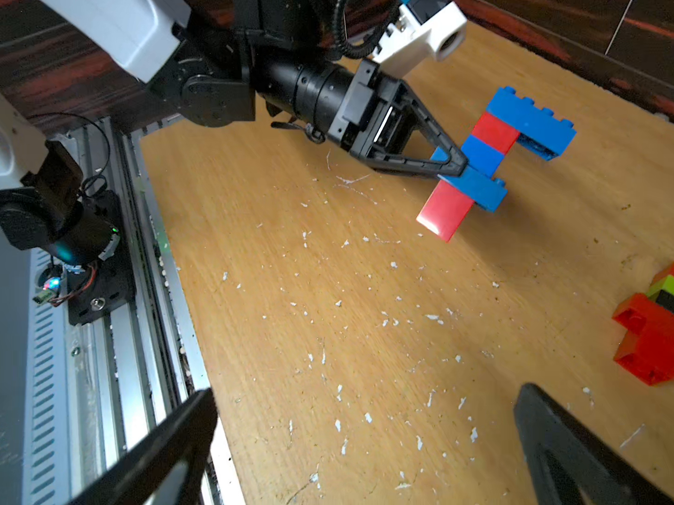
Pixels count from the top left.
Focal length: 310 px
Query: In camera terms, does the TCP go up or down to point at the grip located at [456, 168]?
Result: up
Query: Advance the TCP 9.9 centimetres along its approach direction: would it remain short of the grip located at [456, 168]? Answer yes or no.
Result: yes
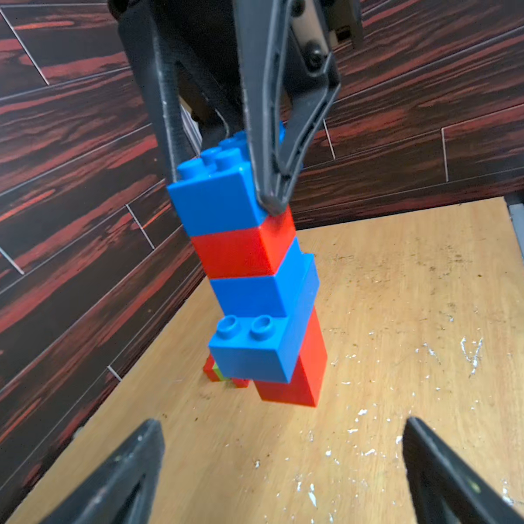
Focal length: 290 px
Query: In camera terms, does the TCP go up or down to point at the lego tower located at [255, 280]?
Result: up
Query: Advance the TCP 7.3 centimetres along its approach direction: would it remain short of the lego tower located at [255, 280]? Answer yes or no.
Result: no
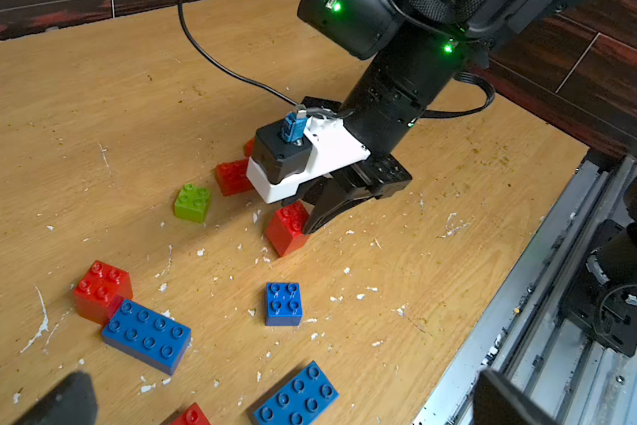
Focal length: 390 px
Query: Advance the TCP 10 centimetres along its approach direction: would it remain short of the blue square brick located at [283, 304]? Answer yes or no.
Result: yes
